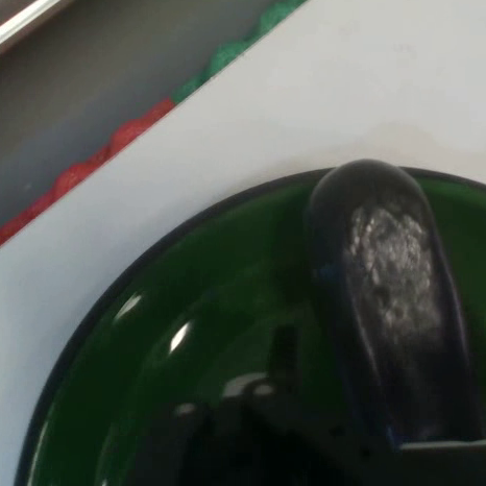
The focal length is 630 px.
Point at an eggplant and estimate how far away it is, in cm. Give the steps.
Location: (387, 302)
Endpoints: (323, 324), (457, 290)
Span in pixels = √((457 − 323)² + (324 − 290)²) = 138 px
Real span ≈ 4.5 cm
Depth = focal length × real span / span in pixels = 630 × 4.5 / 138 = 20.5 cm
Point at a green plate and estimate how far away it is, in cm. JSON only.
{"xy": [183, 324], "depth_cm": 23.7}
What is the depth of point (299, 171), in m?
0.259
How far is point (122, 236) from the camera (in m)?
0.251
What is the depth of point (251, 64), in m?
0.271
